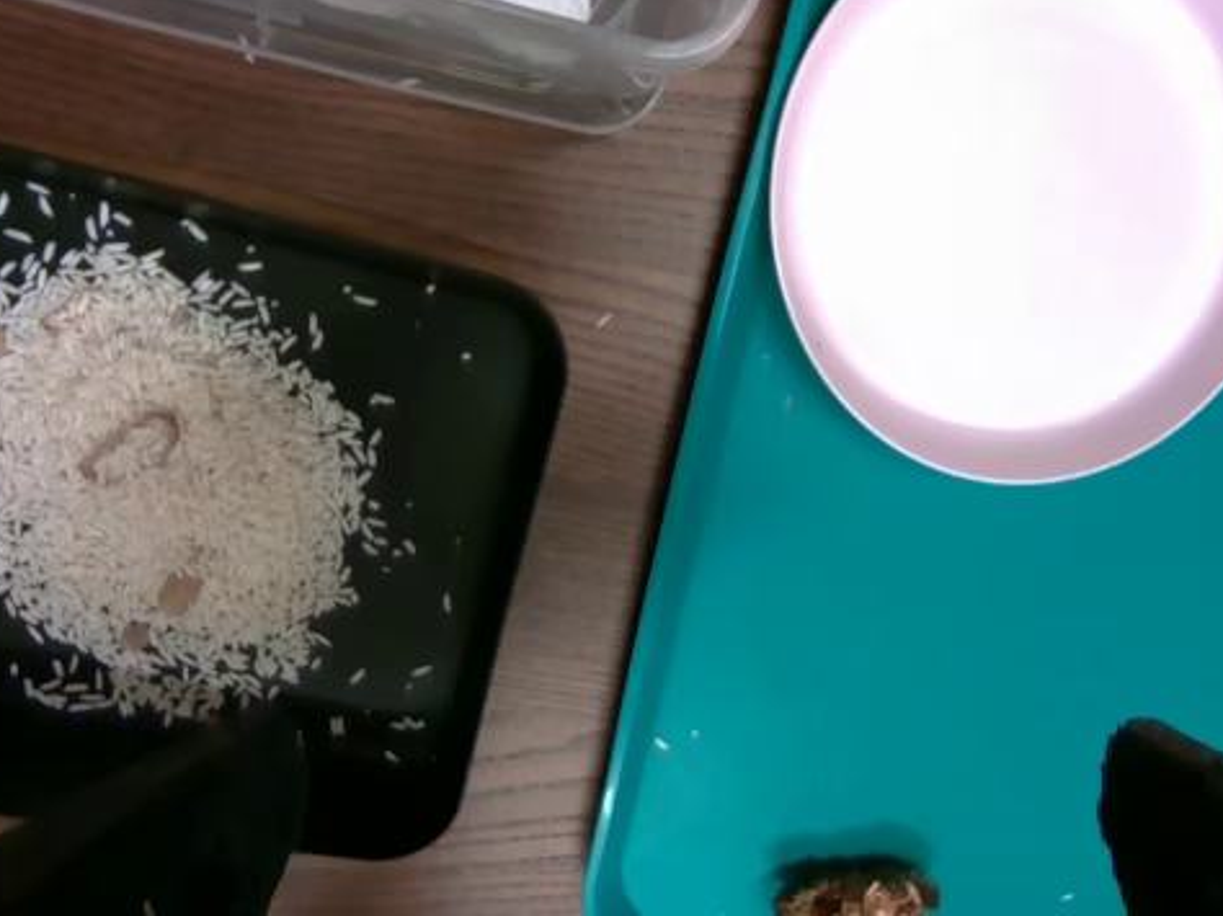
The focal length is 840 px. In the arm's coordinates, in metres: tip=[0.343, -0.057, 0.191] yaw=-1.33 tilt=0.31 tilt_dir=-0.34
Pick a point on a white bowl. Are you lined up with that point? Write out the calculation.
White bowl: at (1041, 156)
Going straight down, the gripper lands at: (604, 439)
Gap right in the picture: about 0.148 m
Gap up in the picture: about 0.096 m
Picture right, in the arm's axes = (cos(yaw), sin(yaw)) = (cos(-1.33), sin(-1.33)) = (0.238, -0.971)
Picture up, in the arm's axes = (-sin(yaw), cos(yaw)) = (0.971, 0.238)
Move = gap right * picture right + gap up * picture up = 0.148 * (0.238, -0.971) + 0.096 * (0.971, 0.238) = (0.128, -0.121) m
New position = tip + move = (0.343, -0.057) + (0.128, -0.121) = (0.471, -0.178) m
Length of the move = sqrt(0.128^2 + (-0.121)^2) = 0.176 m
Lined up (within 0.02 m)? 0.176 >= 0.02, so no
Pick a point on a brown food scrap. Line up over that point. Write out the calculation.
Brown food scrap: at (179, 592)
Going straight down, the gripper lands at: (604, 439)
Gap right in the picture: about -0.138 m
Gap up in the picture: about -0.045 m
Picture right, in the arm's axes = (cos(yaw), sin(yaw)) = (cos(-1.33), sin(-1.33)) = (0.238, -0.971)
Picture up, in the arm's axes = (-sin(yaw), cos(yaw)) = (0.971, 0.238)
Move = gap right * picture right + gap up * picture up = -0.138 * (0.238, -0.971) + (-0.045) * (0.971, 0.238) = (-0.077, 0.123) m
New position = tip + move = (0.343, -0.057) + (-0.077, 0.123) = (0.266, 0.066) m
Length of the move = sqrt((-0.077)^2 + 0.123^2) = 0.145 m
Lined up before the move (within 0.02 m)? 0.145 >= 0.02, so no
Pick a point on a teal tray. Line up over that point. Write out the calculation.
Teal tray: at (914, 628)
Going straight down, the gripper lands at: (604, 439)
Gap right in the picture: about 0.116 m
Gap up in the picture: about -0.076 m
Picture right, in the arm's axes = (cos(yaw), sin(yaw)) = (cos(-1.33), sin(-1.33)) = (0.238, -0.971)
Picture up, in the arm's axes = (-sin(yaw), cos(yaw)) = (0.971, 0.238)
Move = gap right * picture right + gap up * picture up = 0.116 * (0.238, -0.971) + (-0.076) * (0.971, 0.238) = (-0.046, -0.131) m
New position = tip + move = (0.343, -0.057) + (-0.046, -0.131) = (0.297, -0.188) m
Length of the move = sqrt((-0.046)^2 + (-0.131)^2) = 0.139 m
Lined up before the move (within 0.02 m)? 0.139 >= 0.02, so no
